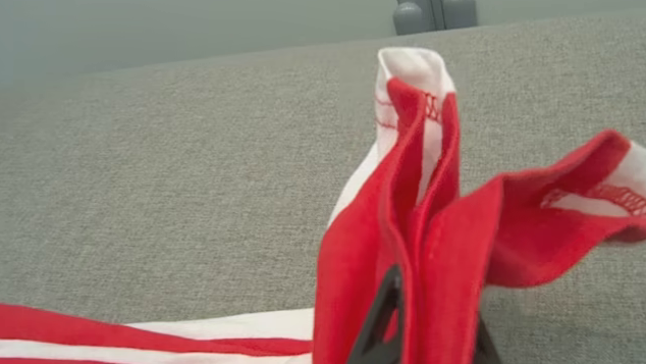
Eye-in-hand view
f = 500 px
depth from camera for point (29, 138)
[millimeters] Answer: 381 millimeters.
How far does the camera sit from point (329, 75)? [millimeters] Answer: 319 millimeters.
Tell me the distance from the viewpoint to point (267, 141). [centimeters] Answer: 28.7 centimeters.
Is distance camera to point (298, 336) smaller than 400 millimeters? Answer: Yep.
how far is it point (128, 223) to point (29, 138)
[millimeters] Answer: 155 millimeters.
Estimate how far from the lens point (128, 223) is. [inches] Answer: 10.8 inches.
